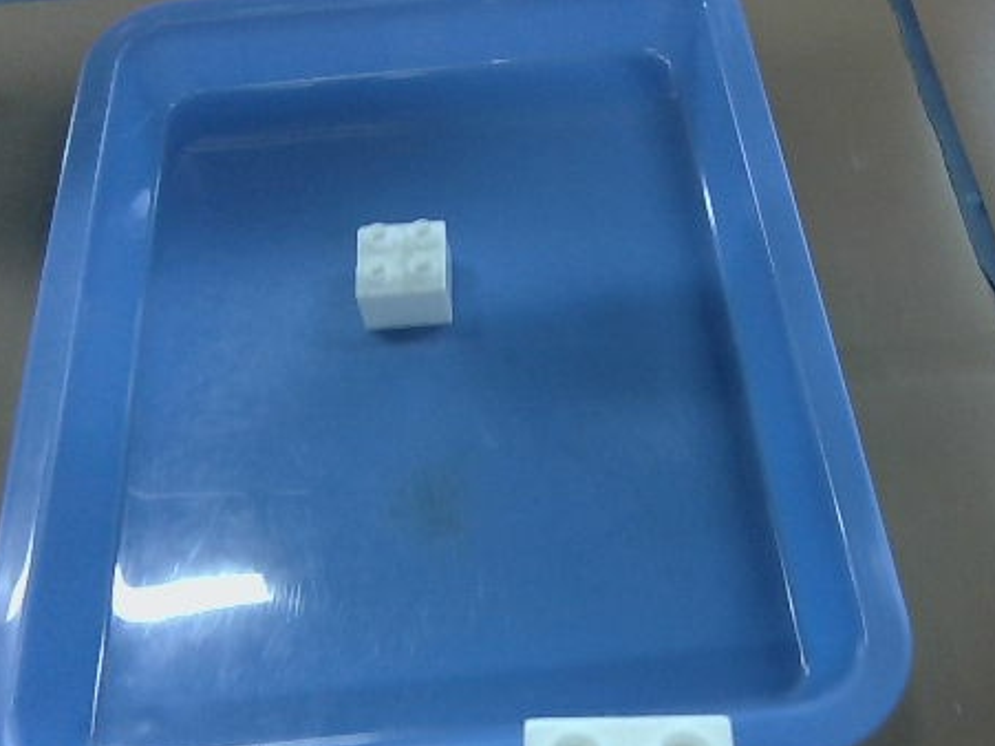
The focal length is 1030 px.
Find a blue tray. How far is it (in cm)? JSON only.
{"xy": [309, 548], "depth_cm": 33.6}
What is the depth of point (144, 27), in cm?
42.1
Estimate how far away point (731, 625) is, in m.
0.32
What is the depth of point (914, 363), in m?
0.36
